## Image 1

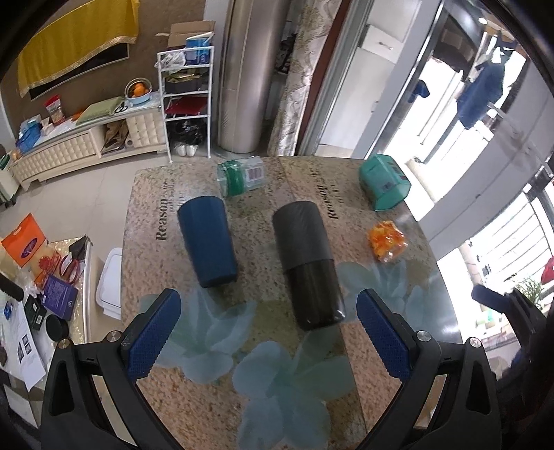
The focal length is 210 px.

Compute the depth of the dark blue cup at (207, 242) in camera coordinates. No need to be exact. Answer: 27 cm
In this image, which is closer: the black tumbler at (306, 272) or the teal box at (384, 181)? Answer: the black tumbler
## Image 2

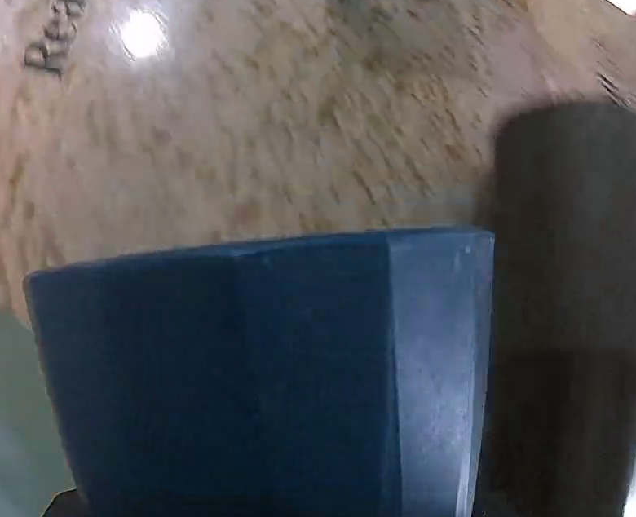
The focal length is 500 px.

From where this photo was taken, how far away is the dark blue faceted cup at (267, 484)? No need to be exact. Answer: 5 cm
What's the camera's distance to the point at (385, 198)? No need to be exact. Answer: 20 cm
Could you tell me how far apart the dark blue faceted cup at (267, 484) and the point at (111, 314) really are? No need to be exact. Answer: 3 cm
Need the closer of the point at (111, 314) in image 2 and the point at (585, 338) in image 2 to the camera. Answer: the point at (111, 314) in image 2
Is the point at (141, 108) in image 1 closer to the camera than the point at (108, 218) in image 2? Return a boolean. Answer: false
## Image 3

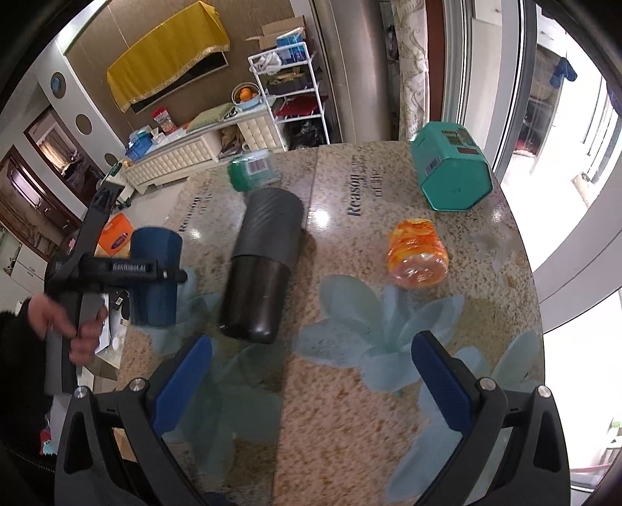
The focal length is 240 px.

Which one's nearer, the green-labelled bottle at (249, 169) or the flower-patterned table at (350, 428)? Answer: the flower-patterned table
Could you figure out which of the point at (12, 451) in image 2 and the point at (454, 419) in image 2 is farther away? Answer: the point at (12, 451) in image 2
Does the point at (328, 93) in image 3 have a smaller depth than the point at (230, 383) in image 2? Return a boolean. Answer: false
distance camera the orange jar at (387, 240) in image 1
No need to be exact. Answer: 34 cm
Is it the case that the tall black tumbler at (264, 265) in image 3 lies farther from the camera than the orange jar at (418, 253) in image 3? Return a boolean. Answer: true
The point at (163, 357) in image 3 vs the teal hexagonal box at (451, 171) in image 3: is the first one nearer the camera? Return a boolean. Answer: false
